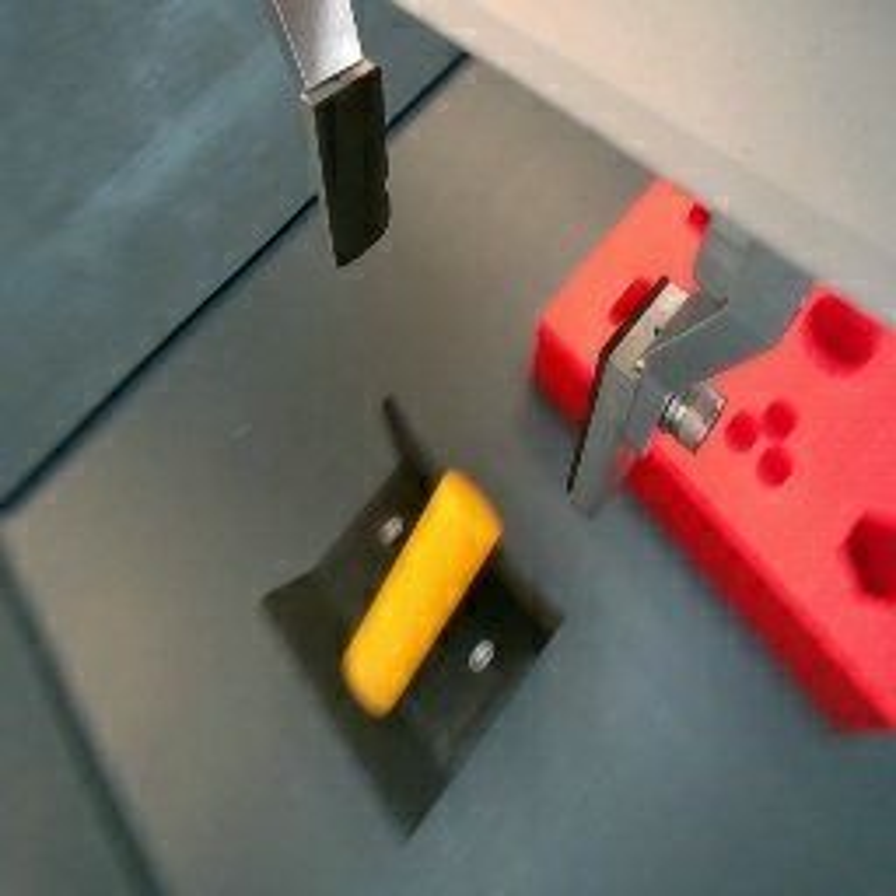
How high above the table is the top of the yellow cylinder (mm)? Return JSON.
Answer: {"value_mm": 81}
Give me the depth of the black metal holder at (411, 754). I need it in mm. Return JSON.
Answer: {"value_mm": 286}
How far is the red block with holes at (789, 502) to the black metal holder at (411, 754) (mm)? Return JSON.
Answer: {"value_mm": 217}
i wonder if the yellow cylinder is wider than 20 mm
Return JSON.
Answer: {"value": true}
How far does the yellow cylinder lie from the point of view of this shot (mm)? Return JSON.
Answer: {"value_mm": 253}
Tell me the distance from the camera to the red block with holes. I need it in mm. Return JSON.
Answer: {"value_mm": 275}
